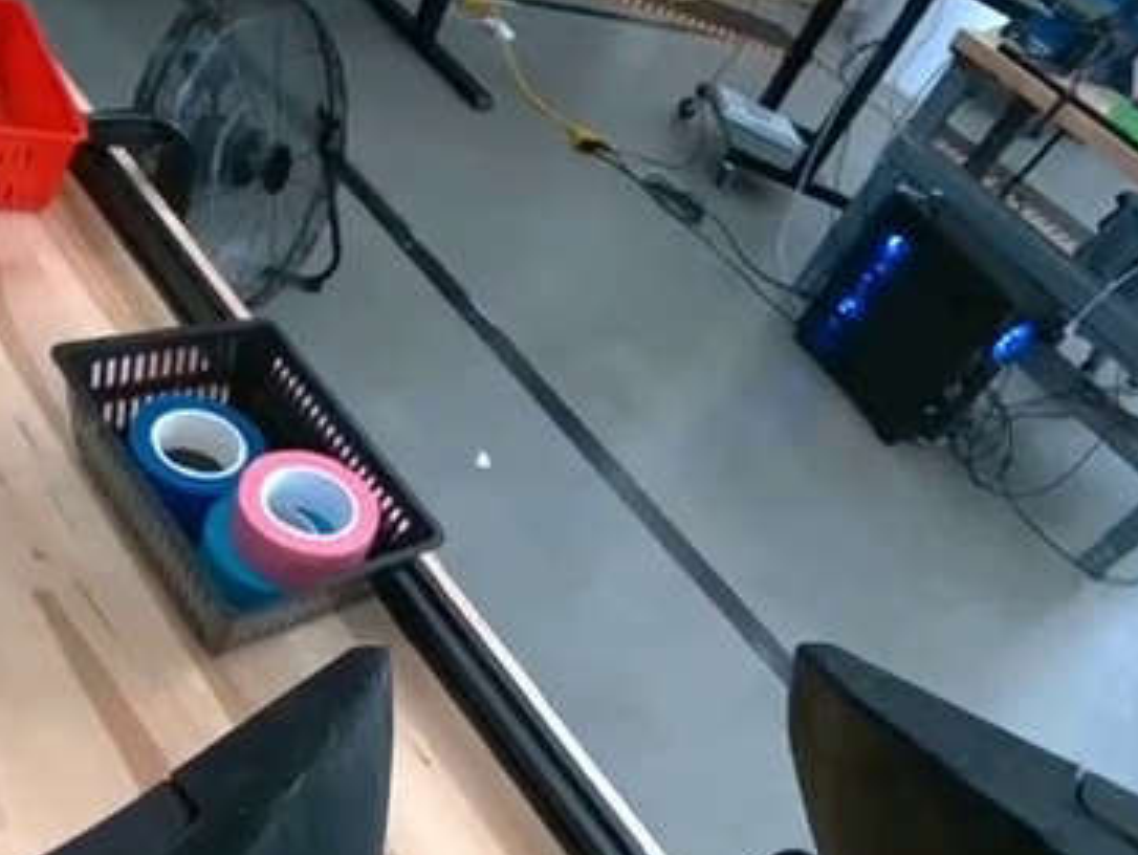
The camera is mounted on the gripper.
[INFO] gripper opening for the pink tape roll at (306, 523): 6 cm
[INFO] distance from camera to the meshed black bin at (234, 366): 51 cm
